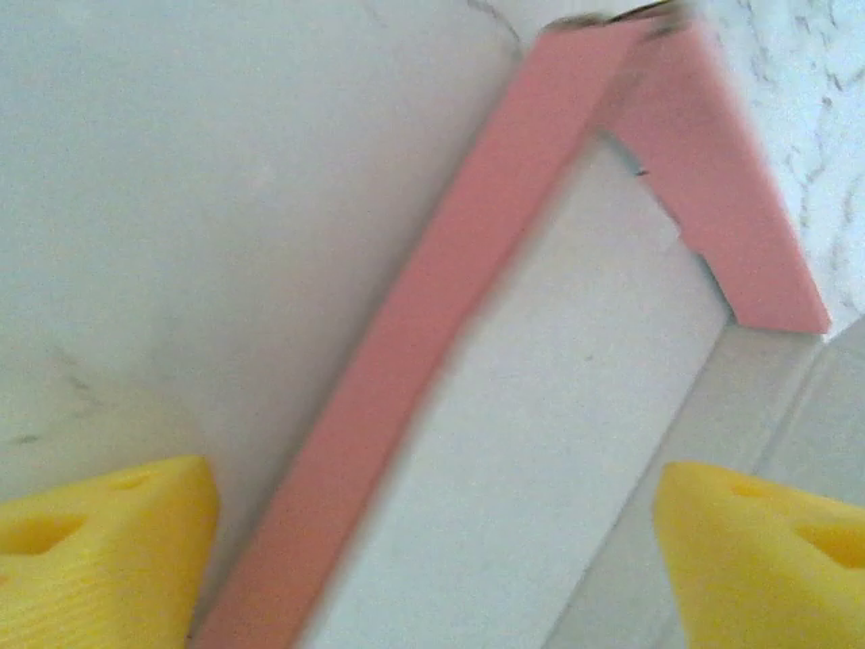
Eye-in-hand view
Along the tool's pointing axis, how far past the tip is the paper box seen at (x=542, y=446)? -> 0.045 m.
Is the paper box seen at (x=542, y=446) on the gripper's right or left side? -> Right.
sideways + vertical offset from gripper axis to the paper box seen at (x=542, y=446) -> Right 0.030 m, down 0.031 m.
